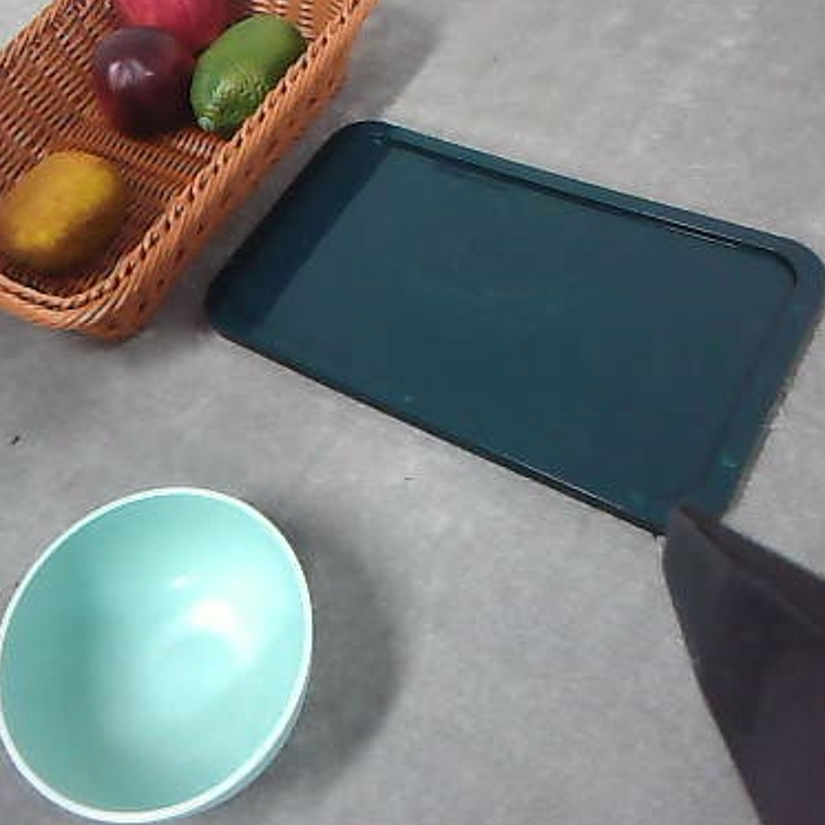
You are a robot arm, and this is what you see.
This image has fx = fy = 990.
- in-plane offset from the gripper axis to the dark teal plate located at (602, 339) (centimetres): right by 13.9 and down by 11.0
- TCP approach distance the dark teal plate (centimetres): 31.6
